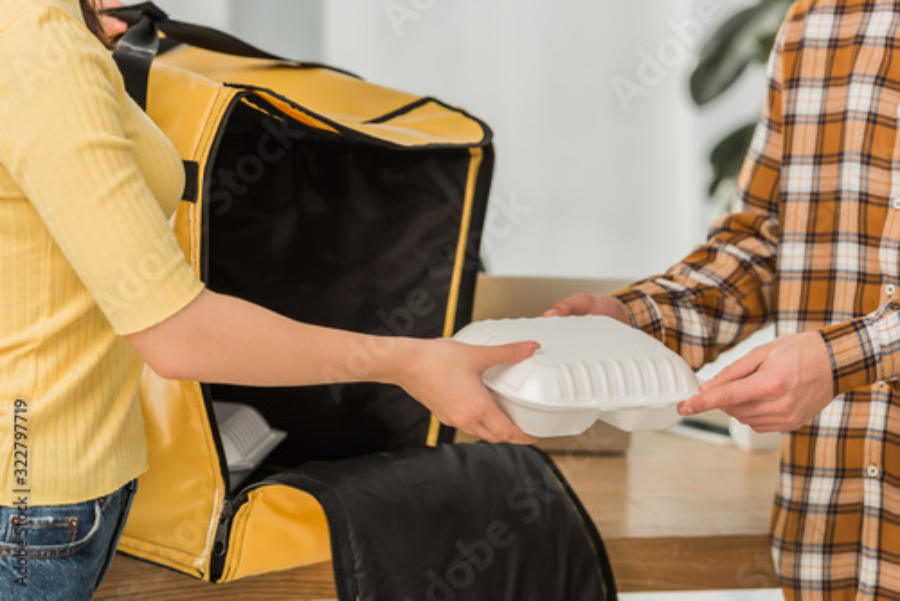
Longest visible extent of the white foam food container near (584,375) in m? Tell me briefly.
About 0.23 meters.
need distance the shirt cuff near (852,355) to the white foam food container near (584,375)
[m] Tell me briefly.
Approximately 0.31 meters.
Find the depth of the white foam food container near (584,375). [m] Tell me briefly.
That's 1.37 meters.
